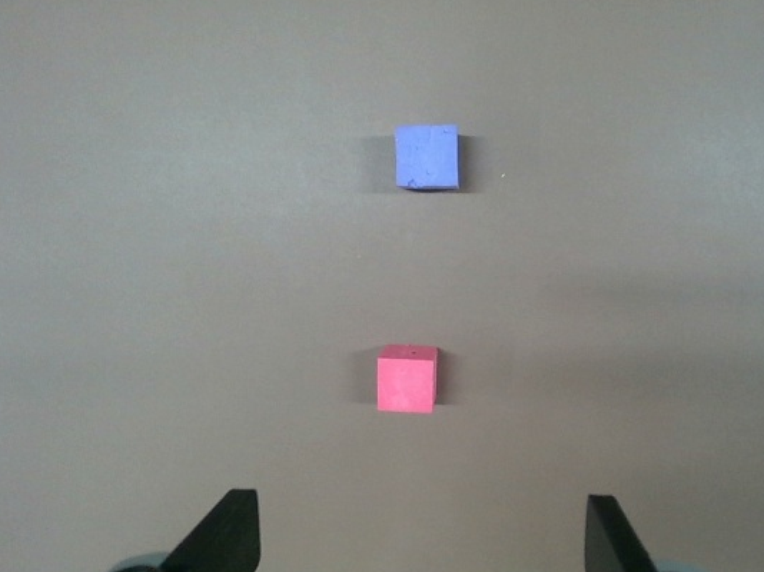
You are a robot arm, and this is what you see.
I need to move sideways to line up with the red-pink cube at x=407, y=368, and the move is 45 millimeters to the left.
From the end effector fingertips to the purple-blue cube at x=427, y=146 it is 446 millimeters.
Only counting the approach direction, the red-pink cube at x=407, y=368 is forward of the fingertip plane by 424 millimeters.
